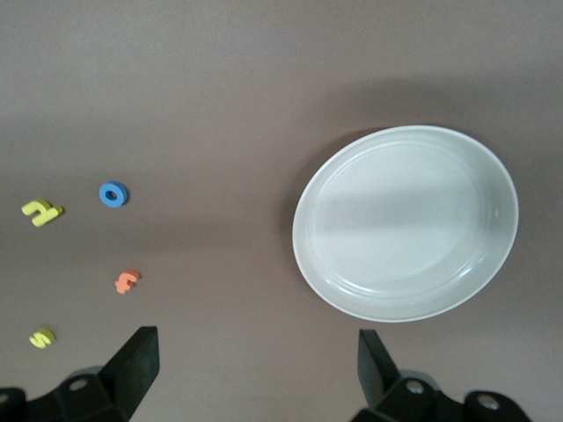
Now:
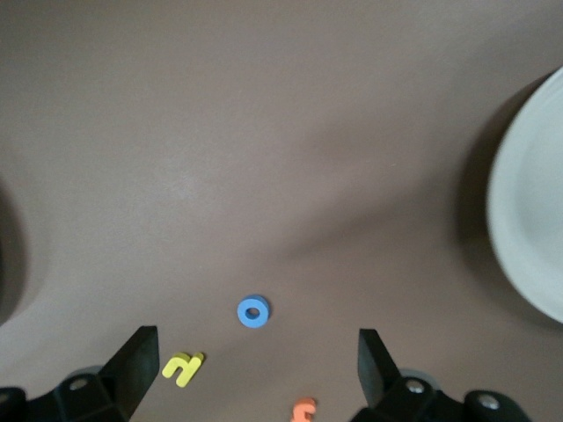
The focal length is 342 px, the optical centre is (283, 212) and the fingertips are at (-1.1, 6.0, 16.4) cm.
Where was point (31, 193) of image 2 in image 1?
out of view
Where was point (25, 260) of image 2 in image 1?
out of view
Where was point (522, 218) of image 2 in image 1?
[319, 223]
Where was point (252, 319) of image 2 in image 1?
[109, 199]
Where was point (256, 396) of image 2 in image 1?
[95, 256]
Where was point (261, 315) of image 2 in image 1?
[117, 200]
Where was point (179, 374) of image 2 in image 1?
[37, 216]
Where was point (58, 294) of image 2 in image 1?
out of view
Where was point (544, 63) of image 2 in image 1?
[382, 119]
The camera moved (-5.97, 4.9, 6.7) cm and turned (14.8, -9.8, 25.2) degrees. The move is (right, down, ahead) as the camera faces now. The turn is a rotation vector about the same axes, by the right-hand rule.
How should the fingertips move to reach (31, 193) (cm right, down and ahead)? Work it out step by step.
In image 1: out of view, so can't triangulate
Depth by eye ~ 27.4 cm
Right of the camera ~ -20.5 cm
Down from the camera ~ -1.5 cm
Offset = (right, down, depth) - fingertips = (-20.5, -1.5, 27.4) - (-1.1, 6.0, 16.4) = (-19.4, -7.5, 11.0) cm
Between the fingers? no
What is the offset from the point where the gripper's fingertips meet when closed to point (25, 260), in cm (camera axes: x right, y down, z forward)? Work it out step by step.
In image 1: out of view, so can't triangulate
Depth by eye ~ 28.6 cm
Right of the camera ~ -21.9 cm
Down from the camera ~ 4.1 cm
Offset = (right, down, depth) - fingertips = (-21.9, 4.1, 28.6) - (-1.1, 6.0, 16.4) = (-20.8, -1.9, 12.2) cm
Between the fingers? no
